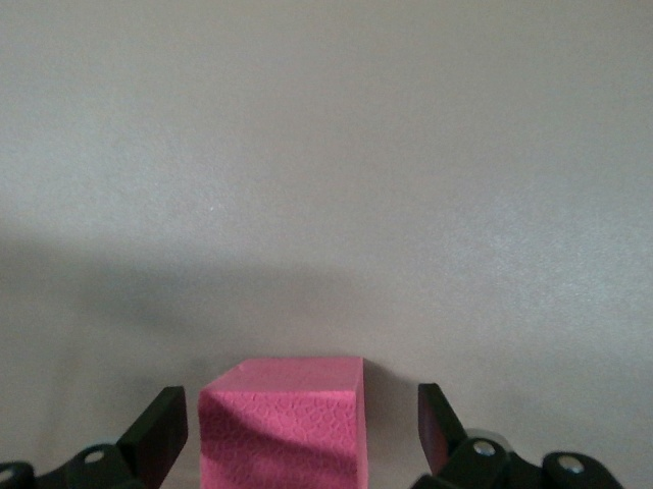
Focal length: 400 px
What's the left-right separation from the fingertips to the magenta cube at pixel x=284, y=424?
0.5 centimeters to the left
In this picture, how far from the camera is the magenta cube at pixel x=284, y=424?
13.9 centimeters
